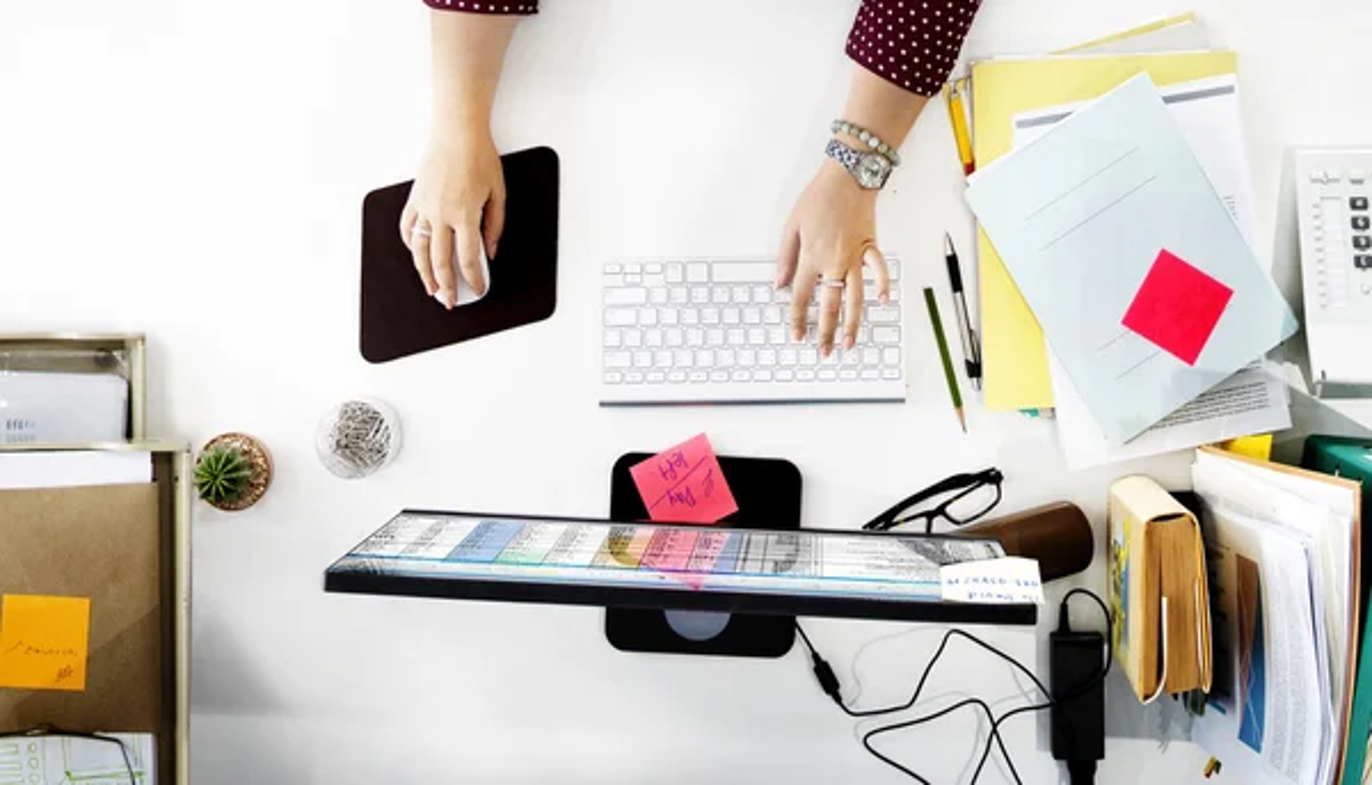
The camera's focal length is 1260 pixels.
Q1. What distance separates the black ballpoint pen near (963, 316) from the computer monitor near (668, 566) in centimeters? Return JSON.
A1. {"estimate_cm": 40.7}

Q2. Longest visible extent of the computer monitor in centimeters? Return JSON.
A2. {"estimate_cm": 52.1}

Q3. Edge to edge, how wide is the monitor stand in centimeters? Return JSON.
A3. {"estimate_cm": 19.8}

